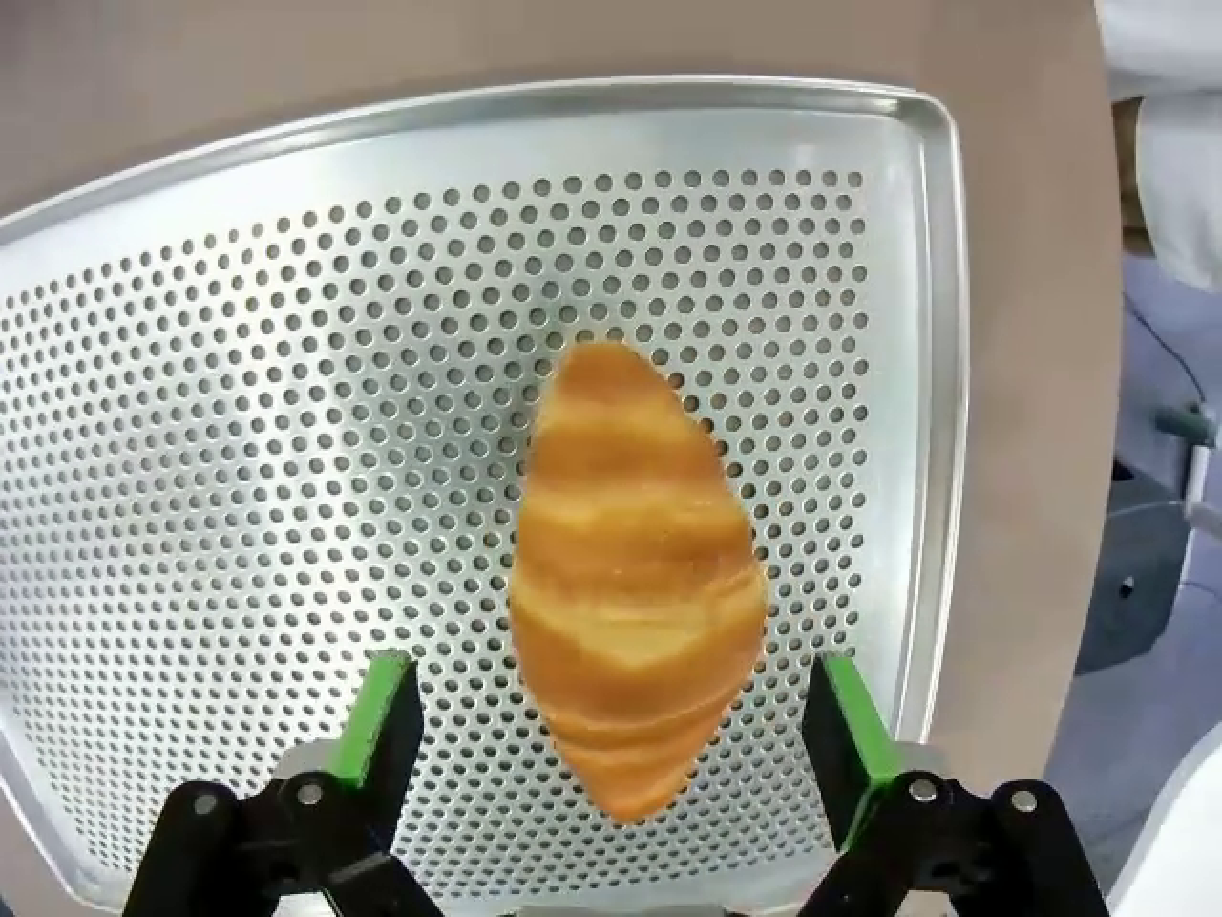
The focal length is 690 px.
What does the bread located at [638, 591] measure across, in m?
Something like 0.065 metres.
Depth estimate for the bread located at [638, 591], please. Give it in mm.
158 millimetres from the camera.
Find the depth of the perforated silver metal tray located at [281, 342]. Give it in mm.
The perforated silver metal tray located at [281, 342] sits about 180 millimetres away.
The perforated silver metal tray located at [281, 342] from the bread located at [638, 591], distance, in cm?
Approximately 12.1 centimetres.
